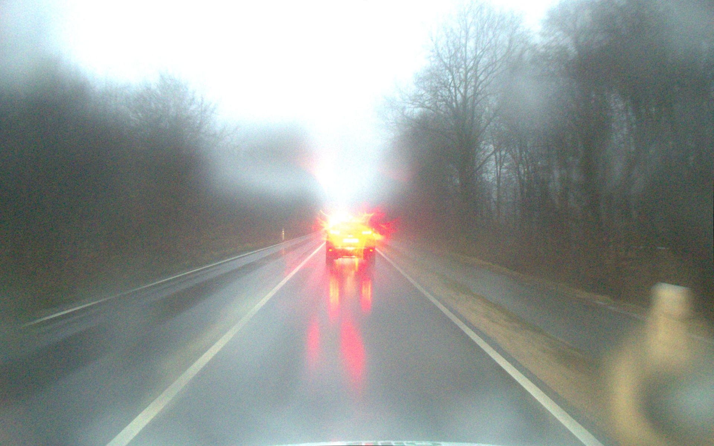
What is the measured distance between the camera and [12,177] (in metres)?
18.7

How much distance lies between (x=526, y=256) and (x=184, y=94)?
85.5 ft

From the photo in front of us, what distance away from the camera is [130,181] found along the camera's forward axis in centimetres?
3032

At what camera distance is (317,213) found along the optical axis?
65.8 feet

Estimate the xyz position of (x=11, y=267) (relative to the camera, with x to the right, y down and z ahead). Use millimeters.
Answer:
(-15182, 1963, 25930)

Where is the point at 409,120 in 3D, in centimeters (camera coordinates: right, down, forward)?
(324, -653, 4163)

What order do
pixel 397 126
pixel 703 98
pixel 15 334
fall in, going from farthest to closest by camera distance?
pixel 397 126, pixel 703 98, pixel 15 334

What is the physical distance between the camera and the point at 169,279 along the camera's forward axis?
1647cm

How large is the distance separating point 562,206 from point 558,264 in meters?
2.80

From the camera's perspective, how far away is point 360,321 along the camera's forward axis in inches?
780

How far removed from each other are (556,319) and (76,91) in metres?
21.7

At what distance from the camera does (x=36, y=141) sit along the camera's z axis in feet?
66.3

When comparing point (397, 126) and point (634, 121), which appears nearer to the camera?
point (634, 121)

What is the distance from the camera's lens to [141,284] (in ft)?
50.9

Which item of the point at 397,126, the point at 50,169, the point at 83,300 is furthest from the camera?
the point at 397,126

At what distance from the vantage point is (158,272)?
18.4 metres

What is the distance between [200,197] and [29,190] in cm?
2309

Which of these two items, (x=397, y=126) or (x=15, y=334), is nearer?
(x=15, y=334)

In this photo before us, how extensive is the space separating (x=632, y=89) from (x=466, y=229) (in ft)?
87.6

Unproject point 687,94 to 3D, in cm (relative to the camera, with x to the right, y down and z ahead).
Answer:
(845, -309, 1564)

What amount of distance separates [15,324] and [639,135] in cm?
1584

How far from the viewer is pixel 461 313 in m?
9.97

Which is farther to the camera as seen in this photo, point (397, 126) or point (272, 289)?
point (397, 126)
